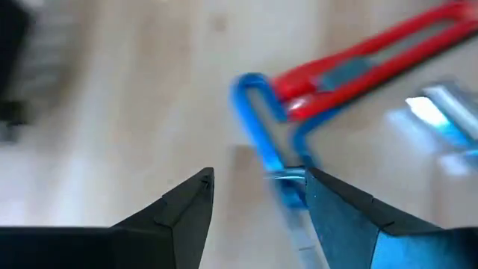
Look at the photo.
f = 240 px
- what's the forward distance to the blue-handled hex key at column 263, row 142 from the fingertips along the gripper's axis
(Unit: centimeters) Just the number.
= 6.1
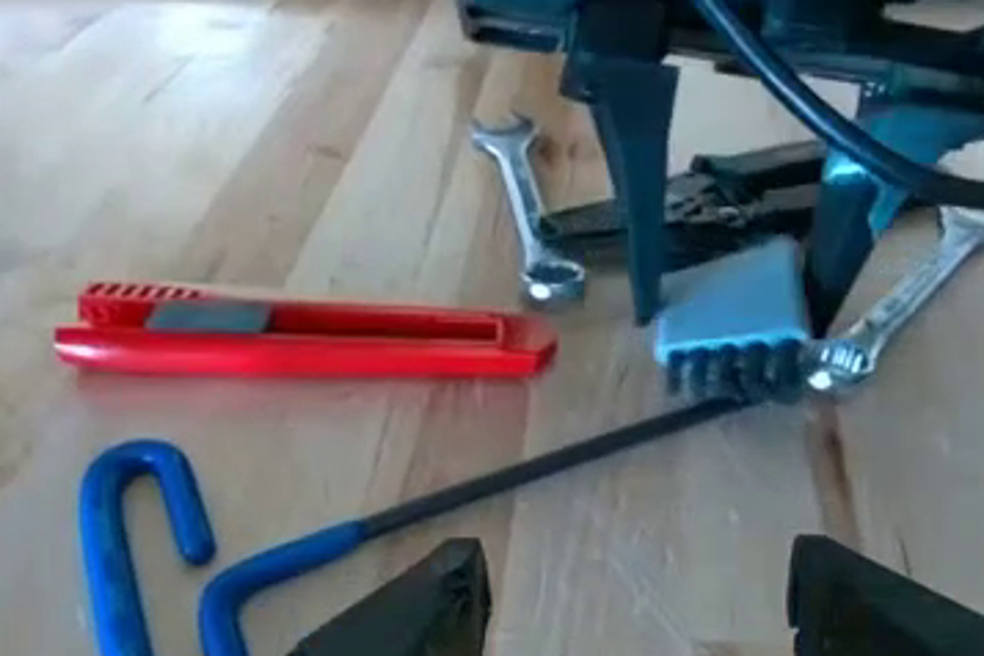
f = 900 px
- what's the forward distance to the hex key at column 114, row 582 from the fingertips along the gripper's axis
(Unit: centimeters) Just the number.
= 8.5
